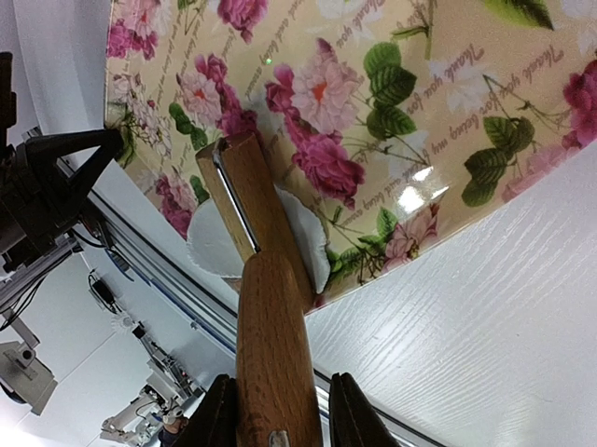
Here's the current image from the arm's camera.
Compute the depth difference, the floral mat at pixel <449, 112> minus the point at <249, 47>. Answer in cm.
-2.6 centimeters

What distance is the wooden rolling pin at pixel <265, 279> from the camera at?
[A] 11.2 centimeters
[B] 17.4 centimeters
[A]

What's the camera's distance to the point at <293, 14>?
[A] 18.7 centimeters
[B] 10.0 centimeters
[B]

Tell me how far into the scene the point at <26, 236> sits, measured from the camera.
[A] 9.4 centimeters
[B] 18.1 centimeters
[B]

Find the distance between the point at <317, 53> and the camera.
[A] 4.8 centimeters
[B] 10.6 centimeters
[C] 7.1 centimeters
[B]

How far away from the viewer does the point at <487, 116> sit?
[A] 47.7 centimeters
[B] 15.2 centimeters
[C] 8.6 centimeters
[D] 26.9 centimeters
[C]

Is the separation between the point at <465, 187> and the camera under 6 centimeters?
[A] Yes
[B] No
[B]

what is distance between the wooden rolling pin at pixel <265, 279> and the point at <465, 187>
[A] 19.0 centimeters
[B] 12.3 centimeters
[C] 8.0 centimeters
[C]

